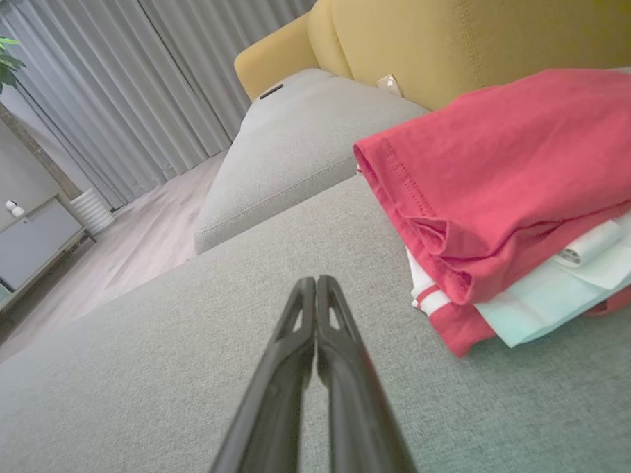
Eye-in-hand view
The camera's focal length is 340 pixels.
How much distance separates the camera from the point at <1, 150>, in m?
around 2.873 meters

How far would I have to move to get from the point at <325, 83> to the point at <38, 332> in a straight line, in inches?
around 74.8 inches

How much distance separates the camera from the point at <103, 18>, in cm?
around 317.9 centimeters

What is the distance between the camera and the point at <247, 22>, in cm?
around 331.4 centimeters

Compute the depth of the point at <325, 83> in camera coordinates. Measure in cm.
around 138.5 centimeters

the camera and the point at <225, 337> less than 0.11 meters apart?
nope

